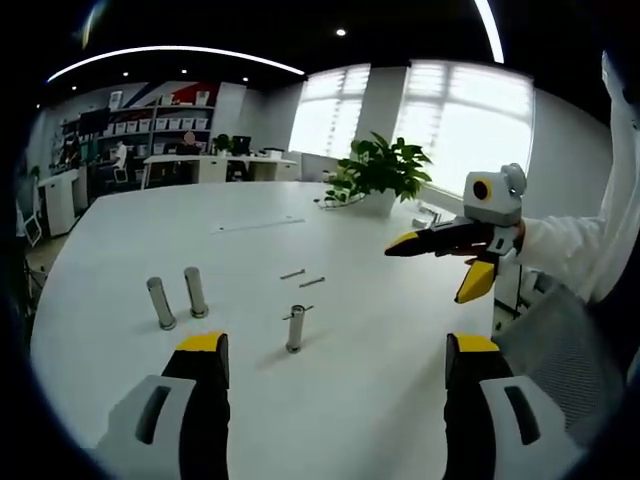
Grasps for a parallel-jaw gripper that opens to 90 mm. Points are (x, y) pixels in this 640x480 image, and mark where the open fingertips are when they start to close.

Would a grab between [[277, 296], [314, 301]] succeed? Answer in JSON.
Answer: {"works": false, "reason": "misses"}

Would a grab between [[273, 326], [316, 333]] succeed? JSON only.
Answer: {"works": true}

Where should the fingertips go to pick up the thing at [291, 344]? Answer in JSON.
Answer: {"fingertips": [[269, 328], [320, 328]]}

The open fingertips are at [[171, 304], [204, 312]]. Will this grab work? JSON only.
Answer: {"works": false, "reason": "misses"}

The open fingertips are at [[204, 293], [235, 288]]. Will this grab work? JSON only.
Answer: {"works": false, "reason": "finger_hits_object"}

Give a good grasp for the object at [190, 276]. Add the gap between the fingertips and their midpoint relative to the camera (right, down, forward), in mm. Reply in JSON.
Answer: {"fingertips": [[179, 293], [210, 288]], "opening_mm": 42, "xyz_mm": [-170, 57, 214]}

